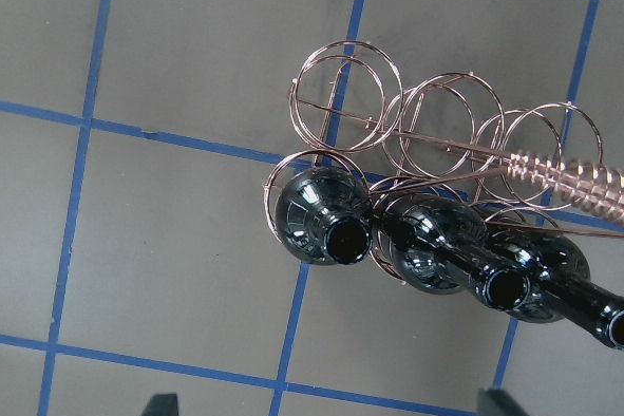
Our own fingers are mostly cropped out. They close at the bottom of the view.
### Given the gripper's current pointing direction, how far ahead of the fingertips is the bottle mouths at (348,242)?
The bottle mouths at (348,242) is 3.9 inches ahead.

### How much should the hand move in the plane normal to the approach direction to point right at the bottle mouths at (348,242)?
Move 0.8 inches right and 1.5 inches up.

